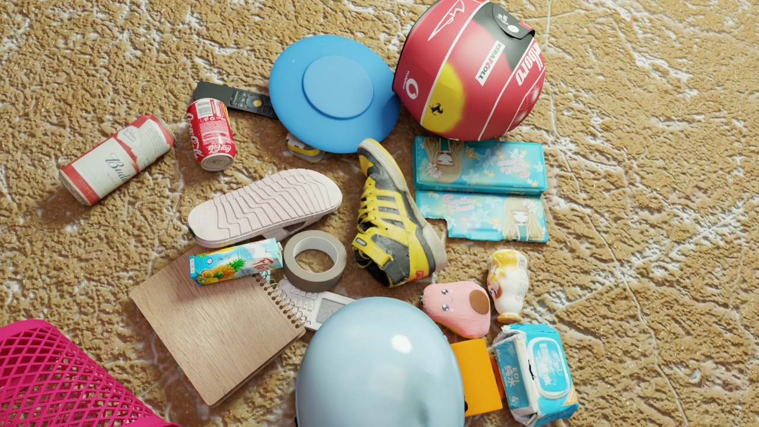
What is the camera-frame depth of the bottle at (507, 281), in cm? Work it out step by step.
Opposite edges: (504, 248), (511, 323)
True span across the line of sight ≈ 11.4 cm
Apparent span = sqrt((511 - 504)^2 + (323 - 248)^2) = 75 px
Focal length ≈ 540 px
Depth = focal length * true span / apparent span = 540 * 11.4 / 75 = 82.1 cm
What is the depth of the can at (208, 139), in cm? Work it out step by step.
Opposite edges: (203, 98), (219, 170)
True span across the line of sight ≈ 11.8 cm
Apparent span = sqrt((219 - 203)^2 + (170 - 98)^2) = 74 px
Depth = focal length * true span / apparent span = 540 * 11.8 / 74 = 86.1 cm
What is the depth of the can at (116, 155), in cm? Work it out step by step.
Opposite edges: (69, 191), (165, 125)
True span across the line of sight ≈ 17.9 cm
Apparent span = sqrt((165 - 69)^2 + (191 - 125)^2) = 116 px
Depth = focal length * true span / apparent span = 540 * 17.9 / 116 = 83.3 cm
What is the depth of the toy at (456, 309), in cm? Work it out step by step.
Opposite edges: (421, 306), (490, 306)
True span across the line of sight ≈ 10.4 cm
Apparent span = 490 - 421 = 69 px
Depth = focal length * true span / apparent span = 540 * 10.4 / 69 = 81.4 cm
